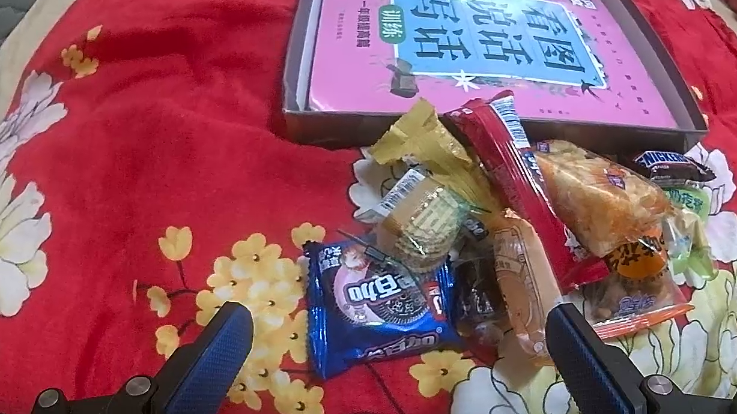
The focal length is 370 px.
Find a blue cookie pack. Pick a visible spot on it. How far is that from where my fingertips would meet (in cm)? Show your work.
Where the fingertips would meet: pixel (401, 299), depth ≈ 13.1 cm
Blue cookie pack: pixel (371, 309), depth ≈ 15.3 cm
Forward = object depth − fingertip depth = 15.3 − 13.1 = 2.2 cm
Right of the fingertips ≈ -1.3 cm
Down from the fingertips ≈ 1.1 cm
Distance = √(forward² + right² + down²) = √(2.2² + (-1.3)² + 1.1²) = 2.8 cm
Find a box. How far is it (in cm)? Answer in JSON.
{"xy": [397, 20], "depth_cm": 26.4}
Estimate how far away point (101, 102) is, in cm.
21.4
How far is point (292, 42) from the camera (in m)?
0.21
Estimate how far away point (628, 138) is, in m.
0.21
